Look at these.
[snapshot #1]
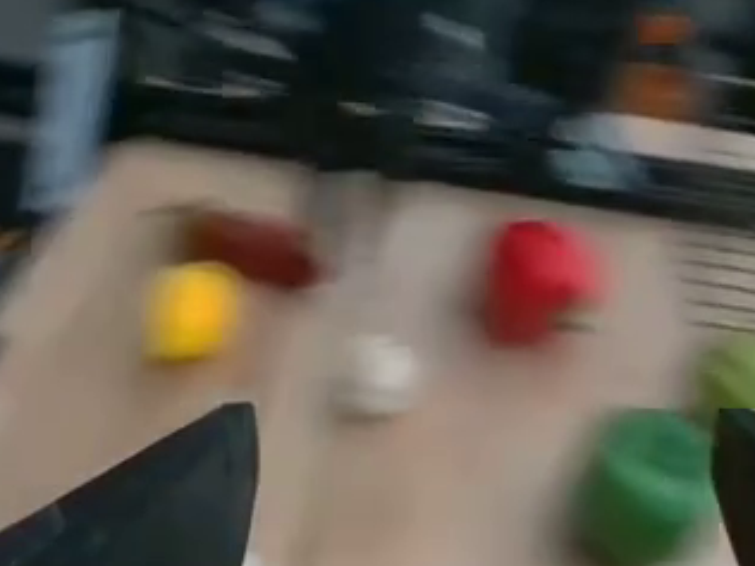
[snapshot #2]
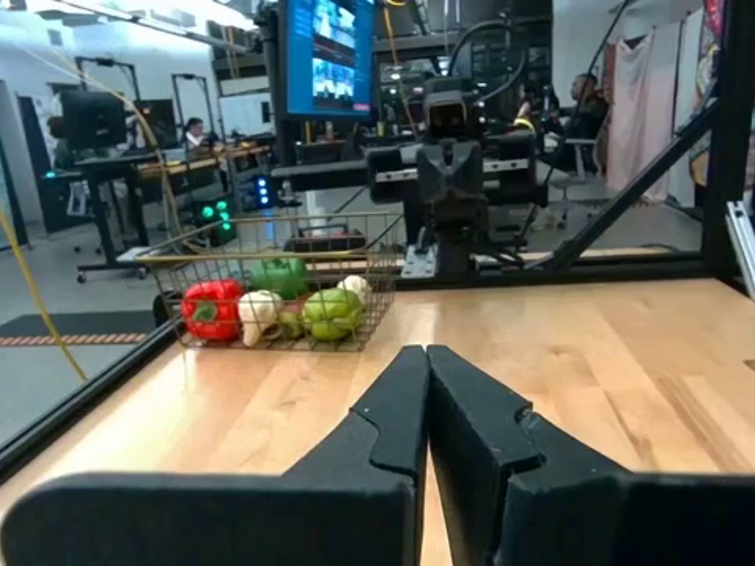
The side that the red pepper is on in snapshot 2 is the left.
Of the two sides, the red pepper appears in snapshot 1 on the right.
